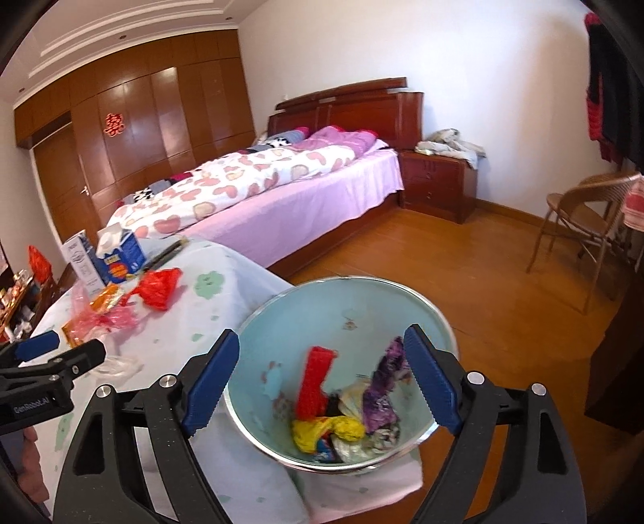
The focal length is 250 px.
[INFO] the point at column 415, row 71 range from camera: 1.46 m
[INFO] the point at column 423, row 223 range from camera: 1.64 m
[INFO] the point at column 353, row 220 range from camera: 1.58 m
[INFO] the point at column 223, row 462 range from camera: 0.15 m
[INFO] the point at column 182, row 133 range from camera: 2.71 m
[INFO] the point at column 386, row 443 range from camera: 0.25 m
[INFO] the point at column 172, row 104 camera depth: 2.43 m
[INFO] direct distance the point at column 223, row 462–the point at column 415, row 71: 2.34 m
